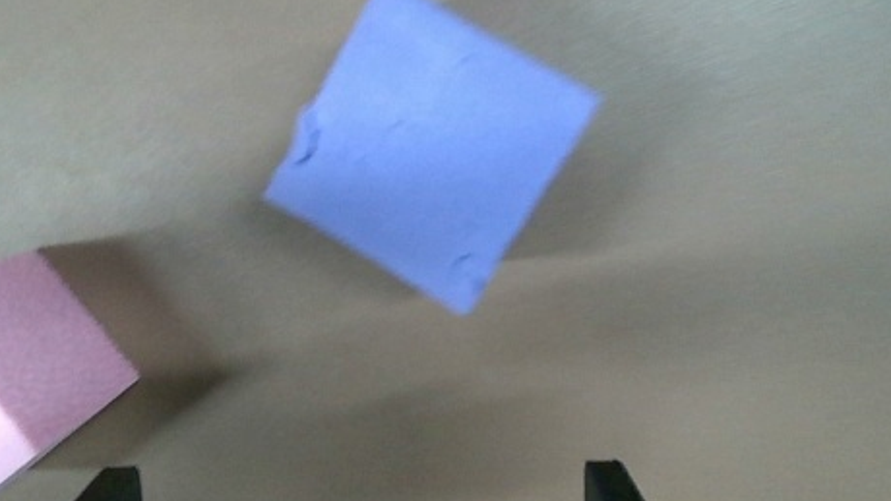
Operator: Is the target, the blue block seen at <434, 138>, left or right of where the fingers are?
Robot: Right.
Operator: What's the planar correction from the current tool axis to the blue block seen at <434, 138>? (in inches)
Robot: Right 0.6in, up 2.8in.
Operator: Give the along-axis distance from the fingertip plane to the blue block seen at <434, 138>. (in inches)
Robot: 1.0in.
